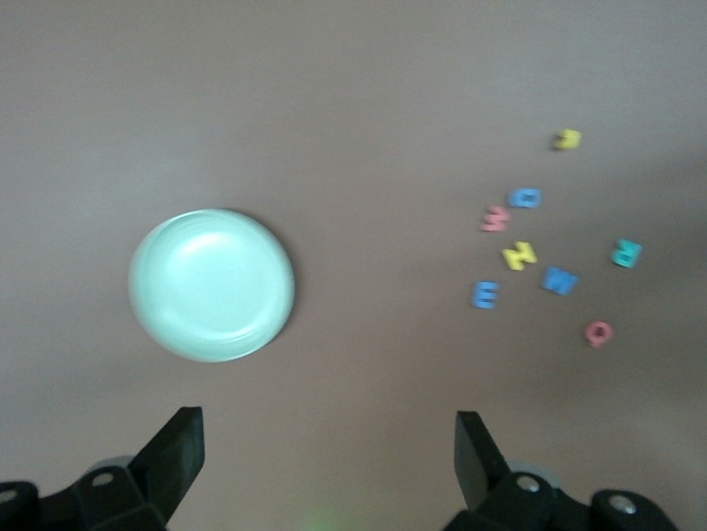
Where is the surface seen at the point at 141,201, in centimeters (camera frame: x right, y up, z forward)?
(-27.6, 8.8, 54.7)

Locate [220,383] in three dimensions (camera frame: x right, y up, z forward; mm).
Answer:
(-193, -160, 604)

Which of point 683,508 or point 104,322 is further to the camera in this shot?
point 683,508

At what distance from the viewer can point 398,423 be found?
0.630m

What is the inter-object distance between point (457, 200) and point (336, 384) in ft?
1.003

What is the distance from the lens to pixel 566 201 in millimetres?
574

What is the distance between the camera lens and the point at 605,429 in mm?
650

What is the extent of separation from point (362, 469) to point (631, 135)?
23.63 inches

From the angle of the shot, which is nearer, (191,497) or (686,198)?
(686,198)

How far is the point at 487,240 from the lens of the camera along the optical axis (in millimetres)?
579

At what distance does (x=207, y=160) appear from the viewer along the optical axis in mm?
541

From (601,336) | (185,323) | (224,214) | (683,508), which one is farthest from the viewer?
(683,508)

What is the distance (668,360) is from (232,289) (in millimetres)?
642

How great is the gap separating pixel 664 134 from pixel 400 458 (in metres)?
0.581

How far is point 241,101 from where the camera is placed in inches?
20.77

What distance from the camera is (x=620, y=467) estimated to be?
26.18 inches

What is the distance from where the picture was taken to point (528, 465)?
2.150 ft

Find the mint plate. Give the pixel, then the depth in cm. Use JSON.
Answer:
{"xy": [210, 284], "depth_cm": 57.0}
